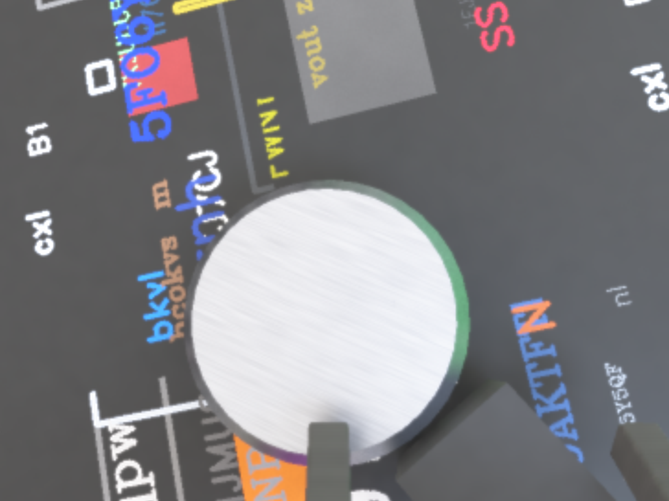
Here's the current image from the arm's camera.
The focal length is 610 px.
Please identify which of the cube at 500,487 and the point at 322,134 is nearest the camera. The cube at 500,487
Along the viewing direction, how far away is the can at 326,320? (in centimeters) 17.5 centimeters
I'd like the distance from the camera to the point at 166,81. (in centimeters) 23.4 centimeters
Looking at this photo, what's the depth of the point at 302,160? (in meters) 0.222 meters
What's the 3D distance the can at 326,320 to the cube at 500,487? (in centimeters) 6.5 centimeters
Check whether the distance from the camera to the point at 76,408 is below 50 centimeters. Yes
